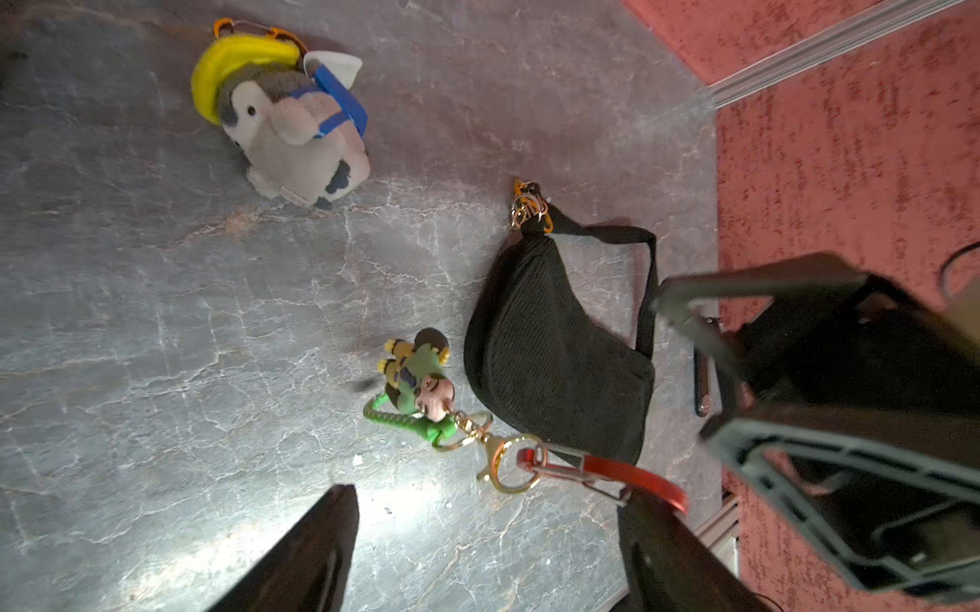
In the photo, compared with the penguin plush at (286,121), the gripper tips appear lower.
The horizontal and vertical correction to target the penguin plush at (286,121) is 98 millimetres to the left and 86 millimetres up.
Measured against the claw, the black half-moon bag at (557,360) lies right.
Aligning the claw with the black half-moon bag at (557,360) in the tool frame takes 69 millimetres to the right and 108 millimetres down.
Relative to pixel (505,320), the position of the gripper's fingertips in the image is lower.
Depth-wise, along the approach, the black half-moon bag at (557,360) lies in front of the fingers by 210 millimetres.
